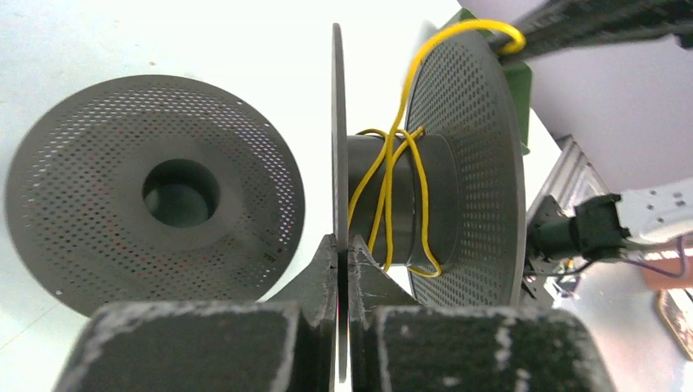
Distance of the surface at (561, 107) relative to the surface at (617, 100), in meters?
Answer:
Just about 0.094m.
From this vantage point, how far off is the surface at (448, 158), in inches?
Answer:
I'd say 6.9in.
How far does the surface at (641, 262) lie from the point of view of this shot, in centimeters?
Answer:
That's 71.3cm.
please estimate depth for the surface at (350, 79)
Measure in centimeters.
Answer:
47.5cm or so.
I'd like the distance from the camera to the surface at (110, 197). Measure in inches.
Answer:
About 9.4in from the camera.
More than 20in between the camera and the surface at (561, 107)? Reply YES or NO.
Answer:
YES.
